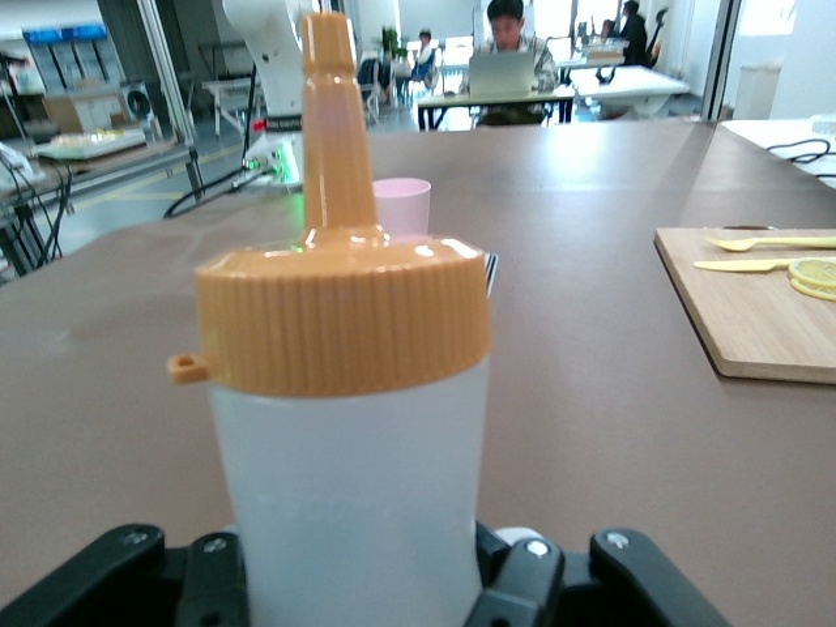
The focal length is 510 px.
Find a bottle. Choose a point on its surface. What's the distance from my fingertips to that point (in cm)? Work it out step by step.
Where the fingertips would meet: at (387, 499), depth ≈ 16.4 cm
Bottle: at (352, 431), depth ≈ 7.6 cm
Ahead = object depth − fingertip depth = 7.6 − 16.4 = -8.8 cm
Right of the fingertips ≈ 0.0 cm
Down from the fingertips ≈ -4.2 cm
Total distance = √(ahead² + right² + down²) = √((-8.8)² + 0.0² + (-4.2)²) = 9.8 cm
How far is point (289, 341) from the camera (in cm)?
7.3
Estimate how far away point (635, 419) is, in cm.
37.6
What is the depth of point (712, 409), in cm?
38.0
